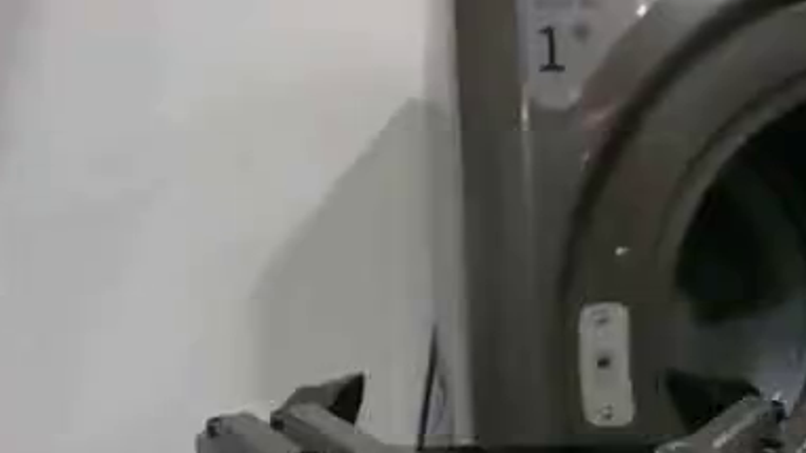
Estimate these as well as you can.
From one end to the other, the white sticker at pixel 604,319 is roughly 84 mm.
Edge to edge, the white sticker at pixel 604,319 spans 36 mm.
